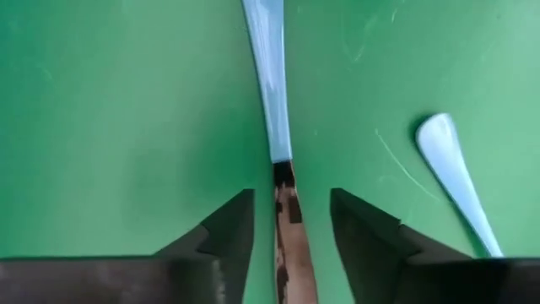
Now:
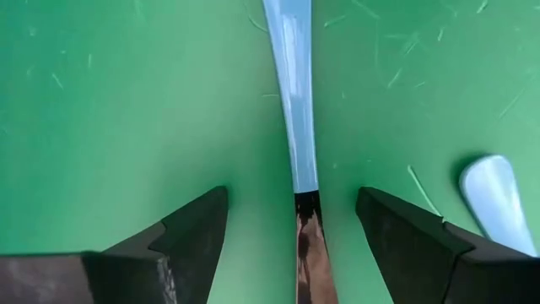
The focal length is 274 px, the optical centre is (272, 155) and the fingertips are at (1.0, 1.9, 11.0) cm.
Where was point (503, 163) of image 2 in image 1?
[446, 120]
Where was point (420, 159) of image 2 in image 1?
[382, 121]
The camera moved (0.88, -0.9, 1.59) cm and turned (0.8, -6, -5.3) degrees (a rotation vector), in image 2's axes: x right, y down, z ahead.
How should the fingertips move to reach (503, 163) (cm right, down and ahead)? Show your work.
Same point in image 1: (446, 120)
Lens distortion: small
Without the rotation = (446, 120) rotated by (-0.8, 6, 5.3) degrees = (492, 140)
Shift in y = 140 − 163 = -23 px
Pixels from centre = 140 − 155 = -15 px
Depth = (focal length × move down − pixels from centre × move ahead) ÷ shift = (274 × (-0.9) − (-15) × 1.59) ÷ (-23) = (-246.6 − (-23.85)) ÷ (-23) = -222.75 ÷ (-23) = 9.7 cm
Right of the camera = (x − centre x) × depth ÷ focal length = (503 − 272) × 9.7 ÷ 274 = 8.2 cm
Down from the camera = (y − centre y) × depth ÷ focal length = (163 − 155) × 9.7 ÷ 274 = 0.3 cm
From the fingertips = (right, down, depth) − fingertips = (8.2, 0.3, 9.7) − (1.0, 1.9, 11.0) = (7.2, -1.6, -1.3) cm
Would closing now pinch that exact spot? no
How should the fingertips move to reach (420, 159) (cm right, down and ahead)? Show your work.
Same point in image 1: (382, 121)
Lens distortion: small
Without the rotation = (382, 121) rotated by (-0.8, 6, 5.3) degrees = (419, 135)
Shift in y = 135 − 159 = -24 px
Pixels from centre = 135 − 155 = -20 px
Depth = (focal length × move down − pixels from centre × move ahead) ÷ shift = (274 × (-0.9) − (-20) × 1.59) ÷ (-24) = (-246.6 − (-31.8)) ÷ (-24) = -214.8 ÷ (-24) = 9.0 cm
Right of the camera = (x − centre x) × depth ÷ focal length = (420 − 272) × 9.0 ÷ 274 = 4.9 cm
Down from the camera = (y − centre y) × depth ÷ focal length = (159 − 155) × 9.0 ÷ 274 = 0.1 cm
From the fingertips = (right, down, depth) − fingertips = (4.9, 0.1, 9.0) − (1.0, 1.9, 11.0) = (3.9, -1.8, -2.0) cm
Would closing now pinch that exact spot? no
